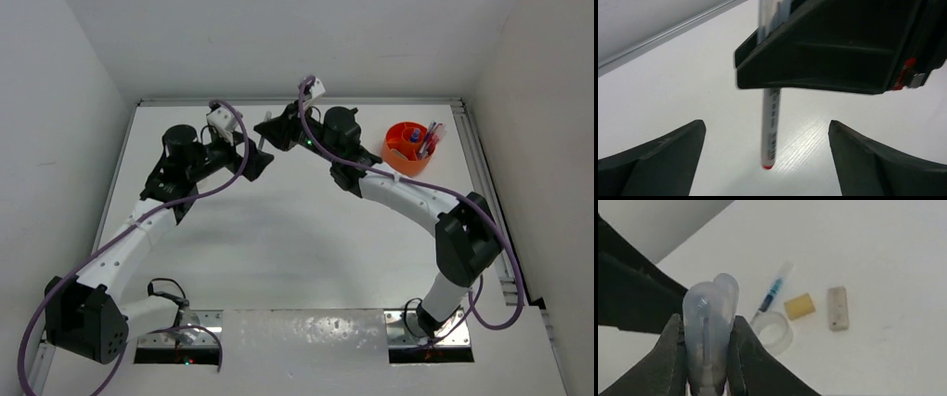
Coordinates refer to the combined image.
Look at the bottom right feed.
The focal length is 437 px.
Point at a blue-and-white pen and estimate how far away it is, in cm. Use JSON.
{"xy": [775, 289], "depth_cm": 55.7}
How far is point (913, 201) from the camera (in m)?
0.557
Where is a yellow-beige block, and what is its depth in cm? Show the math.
Position in the image: (800, 306)
Opposite edges: (786, 311), (812, 301)
Span in pixels = √((812 - 786)² + (311 - 301)²) = 28 px
Physical span ≈ 3.2 cm
Distance = focal length · physical span / span in pixels = 437 · 3.2 / 28 = 49.9 cm
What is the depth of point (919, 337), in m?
0.439
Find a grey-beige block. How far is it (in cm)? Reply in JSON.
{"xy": [836, 306], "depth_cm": 49.3}
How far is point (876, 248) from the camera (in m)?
0.535
